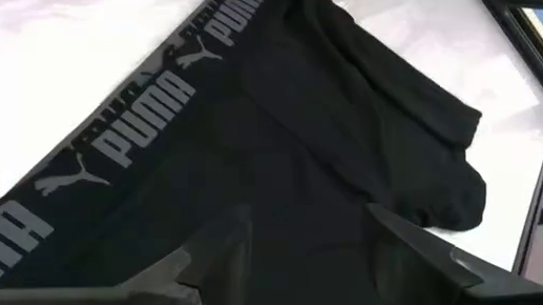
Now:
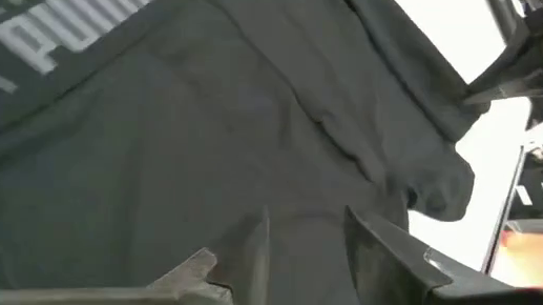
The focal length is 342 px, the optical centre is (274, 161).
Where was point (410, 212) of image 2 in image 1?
[425, 233]
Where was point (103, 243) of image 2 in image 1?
hidden
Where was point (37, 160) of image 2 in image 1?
[126, 228]
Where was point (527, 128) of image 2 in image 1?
out of view
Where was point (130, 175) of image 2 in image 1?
[188, 231]
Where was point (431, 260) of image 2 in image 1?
on the gripper
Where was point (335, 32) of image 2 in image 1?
[338, 87]
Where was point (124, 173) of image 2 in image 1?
[183, 230]
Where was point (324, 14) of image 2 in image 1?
[326, 74]
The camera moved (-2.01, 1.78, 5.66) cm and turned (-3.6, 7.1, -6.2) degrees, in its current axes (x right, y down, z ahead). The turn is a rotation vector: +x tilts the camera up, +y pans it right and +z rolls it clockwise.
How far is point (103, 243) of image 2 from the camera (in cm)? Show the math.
Match in image 1: hidden, so can't triangulate
Depth by eye ≈ 15.0 cm
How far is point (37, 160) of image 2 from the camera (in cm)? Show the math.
Match in image 1: (126, 228)
Lens distortion: small
Without the rotation = (126, 228) rotated by (3.6, -7.1, 6.2) degrees = (69, 190)
Shift in x = 69 − 37 = 32 px
Pixels from centre = 69 − 274 = -205 px
Depth = (focal length × move right − pixels from centre × move ahead) ÷ shift = (342 × (-2.01) − (-205) × 5.66) ÷ 32 = (-687.42 − (-1160.3)) ÷ 32 = 472.88 ÷ 32 = 14.8 cm
